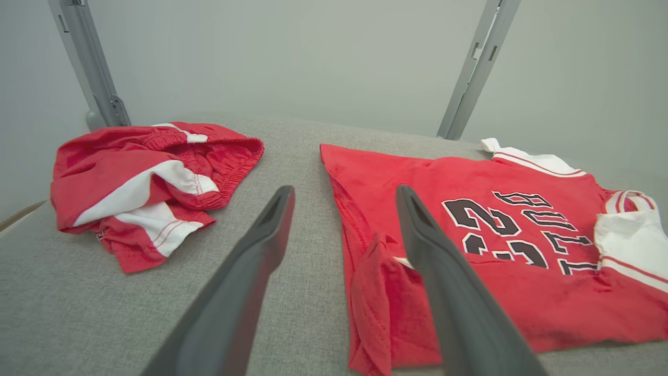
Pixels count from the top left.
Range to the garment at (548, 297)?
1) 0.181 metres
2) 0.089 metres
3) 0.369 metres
1) 0.181 metres
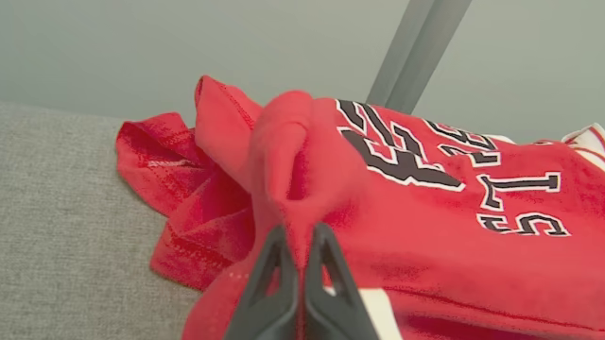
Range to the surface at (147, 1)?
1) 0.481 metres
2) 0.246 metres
1) 0.481 metres
